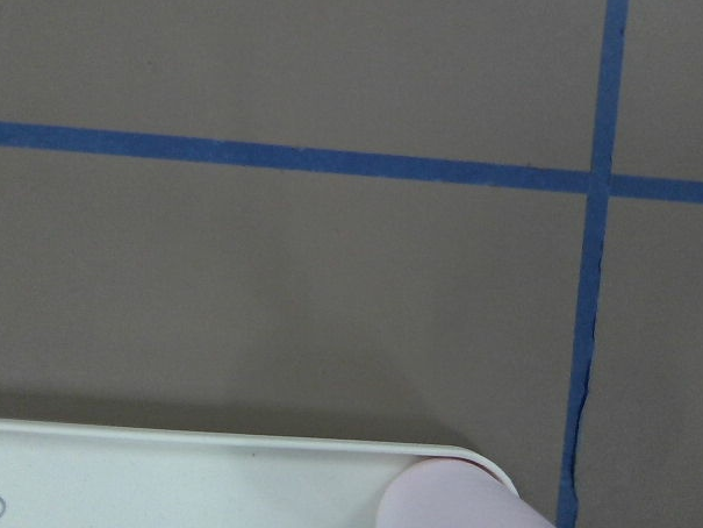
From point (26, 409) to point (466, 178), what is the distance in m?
0.212

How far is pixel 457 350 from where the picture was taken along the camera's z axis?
0.793 ft

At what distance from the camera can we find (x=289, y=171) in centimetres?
23.1

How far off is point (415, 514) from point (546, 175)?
15.3 centimetres

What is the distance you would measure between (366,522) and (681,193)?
0.677 feet

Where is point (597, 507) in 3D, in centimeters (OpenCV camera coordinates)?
(11.5, 11.4, 25.2)

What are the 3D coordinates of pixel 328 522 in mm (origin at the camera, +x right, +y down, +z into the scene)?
(-10, 115, 238)

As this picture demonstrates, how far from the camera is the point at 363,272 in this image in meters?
0.236

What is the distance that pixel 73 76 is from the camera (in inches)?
8.69

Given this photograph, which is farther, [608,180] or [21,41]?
[608,180]

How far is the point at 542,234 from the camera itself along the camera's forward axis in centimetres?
24.2

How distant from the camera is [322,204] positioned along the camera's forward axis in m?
0.233

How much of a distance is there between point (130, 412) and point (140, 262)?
0.064 m

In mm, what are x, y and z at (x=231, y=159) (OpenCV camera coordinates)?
(-50, -44, 228)

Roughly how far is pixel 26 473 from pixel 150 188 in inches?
5.16

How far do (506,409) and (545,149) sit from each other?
0.118 m

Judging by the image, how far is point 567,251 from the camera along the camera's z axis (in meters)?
0.244

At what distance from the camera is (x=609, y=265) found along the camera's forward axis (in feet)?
0.808

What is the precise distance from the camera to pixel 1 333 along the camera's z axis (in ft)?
0.732
